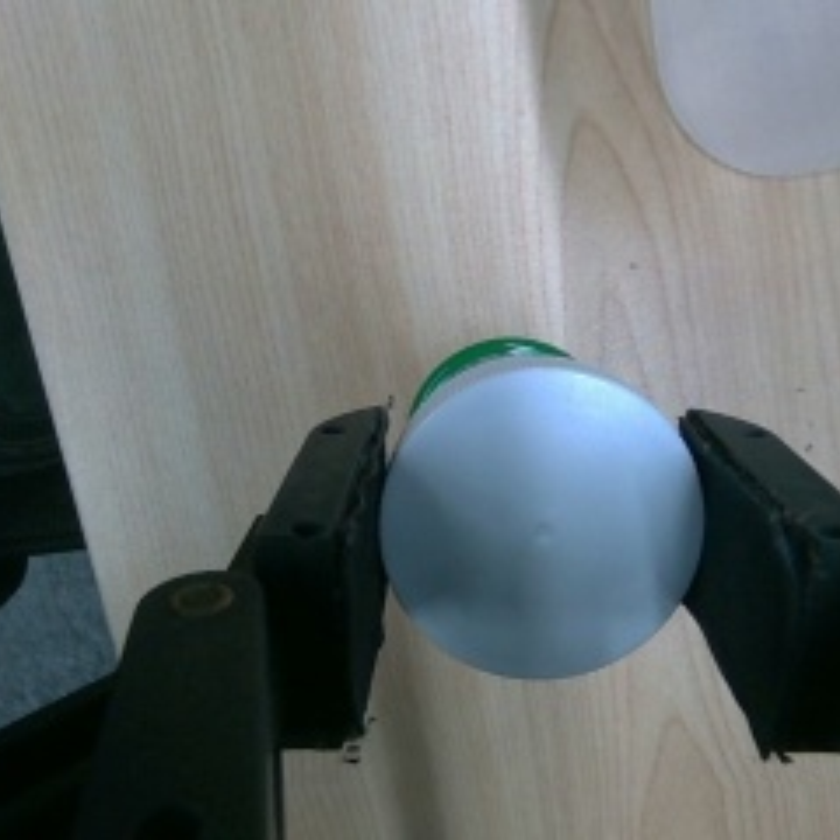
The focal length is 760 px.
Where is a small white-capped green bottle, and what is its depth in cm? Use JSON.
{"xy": [540, 519], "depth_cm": 8.9}
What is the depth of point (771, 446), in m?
0.09
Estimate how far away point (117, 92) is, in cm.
16.8
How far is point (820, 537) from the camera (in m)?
0.07
